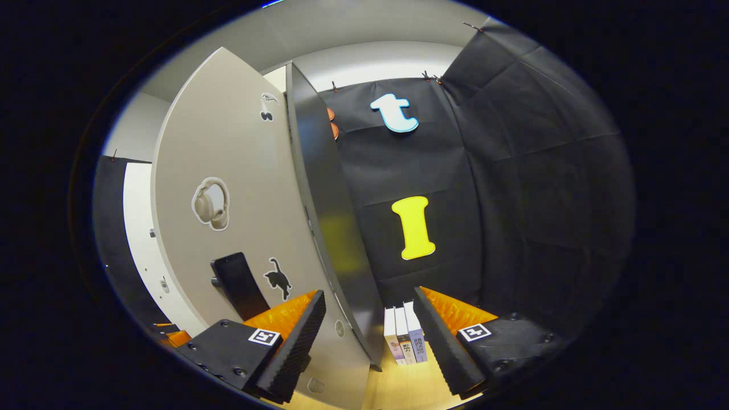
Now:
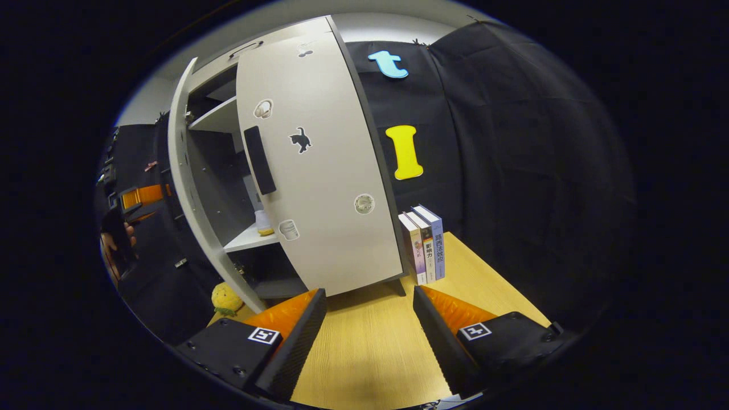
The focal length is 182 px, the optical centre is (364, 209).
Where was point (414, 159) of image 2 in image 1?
[425, 236]
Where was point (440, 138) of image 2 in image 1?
[458, 205]
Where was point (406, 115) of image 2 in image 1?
[417, 182]
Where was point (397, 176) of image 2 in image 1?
[405, 257]
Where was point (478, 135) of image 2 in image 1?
[501, 199]
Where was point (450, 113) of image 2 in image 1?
[471, 171]
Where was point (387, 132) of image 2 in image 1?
[393, 207]
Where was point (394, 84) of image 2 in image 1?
[402, 141]
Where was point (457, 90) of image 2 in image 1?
[477, 139]
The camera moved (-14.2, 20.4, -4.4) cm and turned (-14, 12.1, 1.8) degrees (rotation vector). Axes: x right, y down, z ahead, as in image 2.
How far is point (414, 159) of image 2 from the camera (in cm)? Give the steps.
In image 1: (425, 236)
Lens distortion: too large to triangulate
Depth ≈ 81.8 cm
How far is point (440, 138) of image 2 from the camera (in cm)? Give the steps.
In image 1: (458, 205)
Lens distortion: too large to triangulate
Depth ≈ 82.3 cm
